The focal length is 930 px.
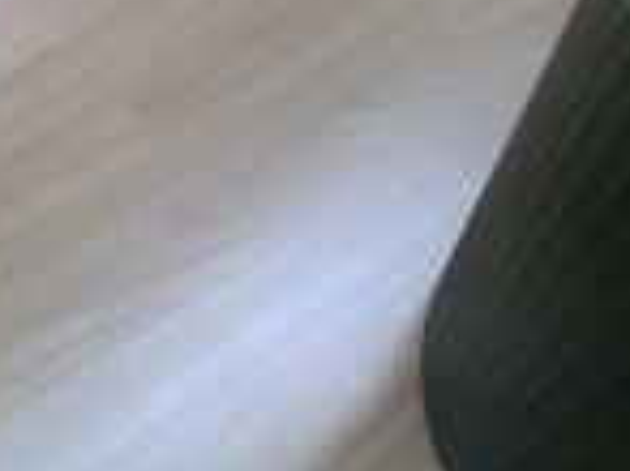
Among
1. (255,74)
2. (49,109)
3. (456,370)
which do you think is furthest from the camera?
(255,74)

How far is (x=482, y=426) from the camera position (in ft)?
0.942

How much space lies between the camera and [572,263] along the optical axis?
22.1 cm

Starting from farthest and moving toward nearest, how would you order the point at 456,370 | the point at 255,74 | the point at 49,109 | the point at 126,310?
the point at 255,74
the point at 49,109
the point at 126,310
the point at 456,370

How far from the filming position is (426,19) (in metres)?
0.426

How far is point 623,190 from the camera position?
7.72 inches

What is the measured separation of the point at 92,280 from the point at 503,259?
15.5 cm

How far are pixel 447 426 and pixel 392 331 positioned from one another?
0.157 ft

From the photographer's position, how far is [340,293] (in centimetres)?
35.2

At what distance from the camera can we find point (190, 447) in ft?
1.029

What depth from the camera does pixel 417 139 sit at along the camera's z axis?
15.47 inches

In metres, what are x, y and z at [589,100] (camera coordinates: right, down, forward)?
(0.059, -0.029, 0.208)

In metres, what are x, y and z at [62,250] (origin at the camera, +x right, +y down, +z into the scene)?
(-0.095, 0.006, 0.342)

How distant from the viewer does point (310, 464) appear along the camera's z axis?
0.318m

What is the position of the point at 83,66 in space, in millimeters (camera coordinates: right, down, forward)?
(-97, -70, 385)

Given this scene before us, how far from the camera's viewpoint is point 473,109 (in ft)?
1.329

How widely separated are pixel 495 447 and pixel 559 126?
10.7 centimetres

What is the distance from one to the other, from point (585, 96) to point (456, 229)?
0.168 metres

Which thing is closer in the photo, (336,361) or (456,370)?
(456,370)

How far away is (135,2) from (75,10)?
26 mm

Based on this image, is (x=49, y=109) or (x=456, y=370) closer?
(x=456, y=370)

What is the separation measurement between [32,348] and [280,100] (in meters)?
0.147

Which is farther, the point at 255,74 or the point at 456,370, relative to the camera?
the point at 255,74
